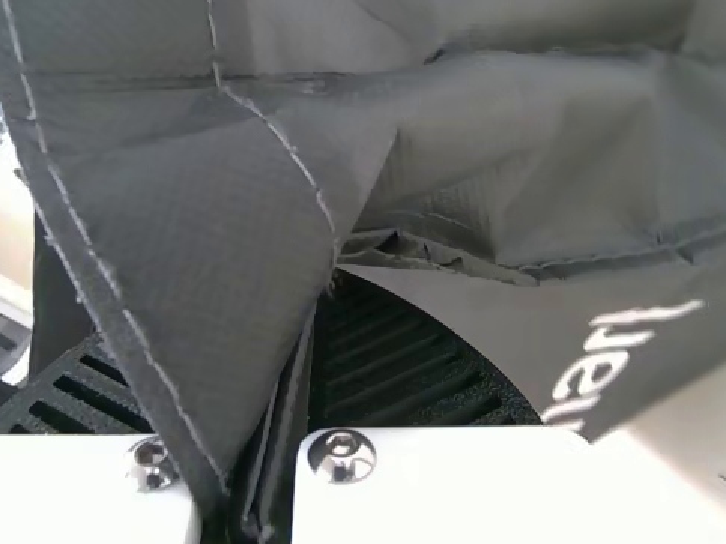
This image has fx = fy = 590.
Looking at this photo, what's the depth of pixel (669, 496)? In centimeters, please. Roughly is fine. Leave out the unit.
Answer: 35
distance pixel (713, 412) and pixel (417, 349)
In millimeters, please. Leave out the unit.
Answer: 337
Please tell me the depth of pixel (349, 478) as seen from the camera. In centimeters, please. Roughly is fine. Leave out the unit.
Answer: 6
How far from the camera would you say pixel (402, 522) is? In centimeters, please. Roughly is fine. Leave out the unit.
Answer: 6
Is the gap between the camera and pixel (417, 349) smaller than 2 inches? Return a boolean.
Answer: false
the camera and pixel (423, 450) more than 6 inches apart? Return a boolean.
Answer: false
